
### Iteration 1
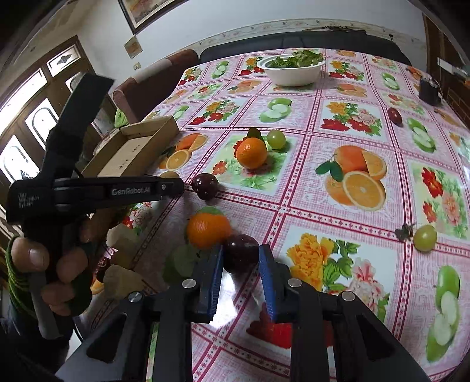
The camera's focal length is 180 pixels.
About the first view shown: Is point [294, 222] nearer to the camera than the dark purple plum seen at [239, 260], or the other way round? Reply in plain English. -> The nearer one is the dark purple plum seen at [239, 260].

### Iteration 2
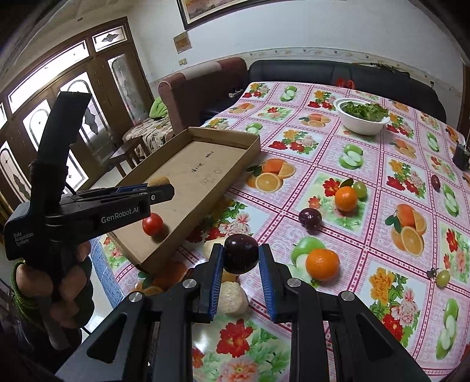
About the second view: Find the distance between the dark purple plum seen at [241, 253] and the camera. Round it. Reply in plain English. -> It's 4 inches away.
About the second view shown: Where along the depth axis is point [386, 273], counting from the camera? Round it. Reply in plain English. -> It's about 6 inches away.

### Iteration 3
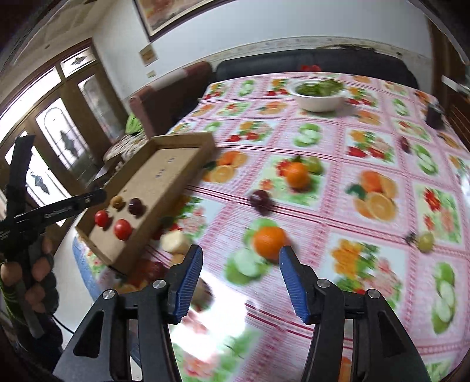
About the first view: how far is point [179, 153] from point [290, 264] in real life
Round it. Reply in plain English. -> The distance is about 9 inches.
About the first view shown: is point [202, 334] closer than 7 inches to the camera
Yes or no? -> Yes.
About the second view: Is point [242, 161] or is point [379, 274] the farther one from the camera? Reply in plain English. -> I'd go with point [242, 161].
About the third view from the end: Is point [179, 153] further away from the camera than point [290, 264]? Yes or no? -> Yes.
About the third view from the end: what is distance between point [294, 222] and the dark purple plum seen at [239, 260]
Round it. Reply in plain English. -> My estimate is 2 inches.
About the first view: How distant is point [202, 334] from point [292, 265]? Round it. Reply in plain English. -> About 3 inches.
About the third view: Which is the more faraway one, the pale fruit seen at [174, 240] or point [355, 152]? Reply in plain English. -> The more distant is point [355, 152].
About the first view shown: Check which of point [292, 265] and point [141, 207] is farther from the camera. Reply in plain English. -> Point [141, 207] is further.
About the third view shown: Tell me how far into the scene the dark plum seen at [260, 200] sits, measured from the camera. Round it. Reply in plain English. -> Estimated at 9 inches.
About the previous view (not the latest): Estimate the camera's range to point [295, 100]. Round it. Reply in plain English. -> Point [295, 100] sits about 19 inches away.
